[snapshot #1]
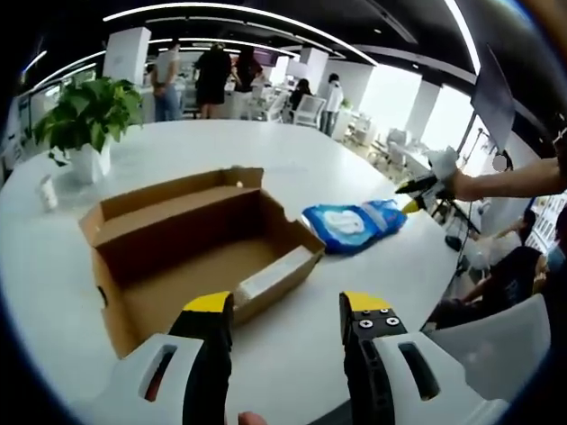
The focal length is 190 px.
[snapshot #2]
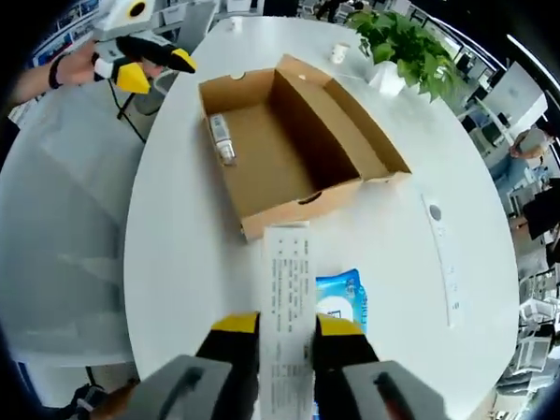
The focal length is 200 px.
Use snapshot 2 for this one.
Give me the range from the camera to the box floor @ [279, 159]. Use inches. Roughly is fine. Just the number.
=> 13
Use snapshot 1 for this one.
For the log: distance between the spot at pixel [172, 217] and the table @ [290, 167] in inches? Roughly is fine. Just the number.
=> 18
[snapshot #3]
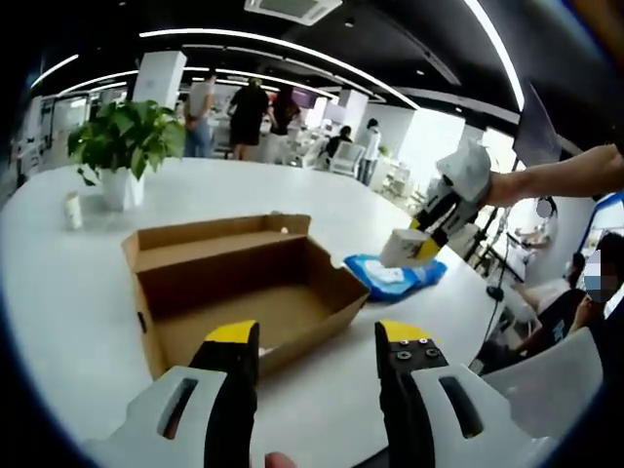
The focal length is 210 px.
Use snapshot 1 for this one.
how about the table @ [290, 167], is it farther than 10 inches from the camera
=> yes
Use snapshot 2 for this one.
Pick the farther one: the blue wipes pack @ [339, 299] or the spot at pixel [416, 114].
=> spot at pixel [416, 114]
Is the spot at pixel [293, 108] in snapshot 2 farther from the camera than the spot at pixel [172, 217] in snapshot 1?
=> yes
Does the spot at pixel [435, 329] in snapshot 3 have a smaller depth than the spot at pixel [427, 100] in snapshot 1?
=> yes
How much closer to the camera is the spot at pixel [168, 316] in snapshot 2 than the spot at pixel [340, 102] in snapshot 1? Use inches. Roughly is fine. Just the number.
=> 109
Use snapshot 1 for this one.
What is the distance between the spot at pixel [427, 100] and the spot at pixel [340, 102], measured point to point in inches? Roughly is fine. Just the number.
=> 107
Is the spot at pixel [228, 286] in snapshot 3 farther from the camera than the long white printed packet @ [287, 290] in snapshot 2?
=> yes
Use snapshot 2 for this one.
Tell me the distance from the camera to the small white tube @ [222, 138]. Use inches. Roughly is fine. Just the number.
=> 12
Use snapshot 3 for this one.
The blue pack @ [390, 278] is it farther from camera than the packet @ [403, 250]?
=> yes
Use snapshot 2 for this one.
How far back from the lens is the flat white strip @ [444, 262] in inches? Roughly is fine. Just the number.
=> 11
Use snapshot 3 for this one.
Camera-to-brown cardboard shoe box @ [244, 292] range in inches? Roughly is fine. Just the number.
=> 13
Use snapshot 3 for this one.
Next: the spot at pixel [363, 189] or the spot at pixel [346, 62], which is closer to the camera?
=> spot at pixel [363, 189]
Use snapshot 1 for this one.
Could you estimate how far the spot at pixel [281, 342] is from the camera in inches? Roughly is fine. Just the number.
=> 9
